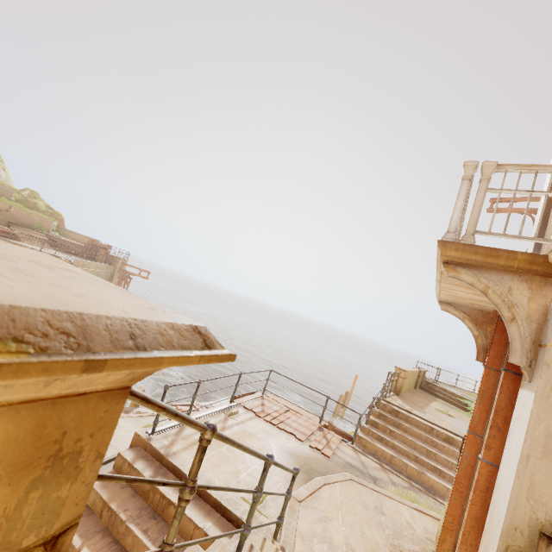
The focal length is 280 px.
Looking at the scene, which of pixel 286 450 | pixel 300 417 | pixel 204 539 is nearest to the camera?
pixel 204 539

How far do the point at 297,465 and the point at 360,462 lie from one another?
7.47 ft

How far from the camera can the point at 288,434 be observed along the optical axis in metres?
7.73

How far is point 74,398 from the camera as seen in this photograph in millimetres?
504

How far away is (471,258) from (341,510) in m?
4.97

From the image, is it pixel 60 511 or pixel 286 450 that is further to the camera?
pixel 286 450

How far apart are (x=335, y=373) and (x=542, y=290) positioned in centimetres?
6518

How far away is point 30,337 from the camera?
1.07ft

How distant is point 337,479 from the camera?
5.94m

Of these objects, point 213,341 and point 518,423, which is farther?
point 518,423

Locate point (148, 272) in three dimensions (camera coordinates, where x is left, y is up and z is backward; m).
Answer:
(15.30, 0.36, -33.19)

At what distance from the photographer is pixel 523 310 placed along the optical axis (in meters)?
2.94

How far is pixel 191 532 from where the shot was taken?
412cm

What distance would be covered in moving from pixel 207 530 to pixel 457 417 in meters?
12.5

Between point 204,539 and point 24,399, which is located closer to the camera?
point 24,399

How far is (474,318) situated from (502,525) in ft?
12.2

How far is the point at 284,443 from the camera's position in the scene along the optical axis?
7117 millimetres

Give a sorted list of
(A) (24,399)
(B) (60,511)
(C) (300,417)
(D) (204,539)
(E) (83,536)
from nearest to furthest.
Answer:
(A) (24,399), (B) (60,511), (D) (204,539), (E) (83,536), (C) (300,417)

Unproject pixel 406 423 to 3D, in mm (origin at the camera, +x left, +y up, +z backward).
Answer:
(-4557, -5128, -9625)

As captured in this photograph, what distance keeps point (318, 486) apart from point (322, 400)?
116 ft

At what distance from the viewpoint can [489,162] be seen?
11.0 feet

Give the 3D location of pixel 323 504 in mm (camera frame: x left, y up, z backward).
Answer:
(-857, -4159, -5031)

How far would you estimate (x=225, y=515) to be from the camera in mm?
4398
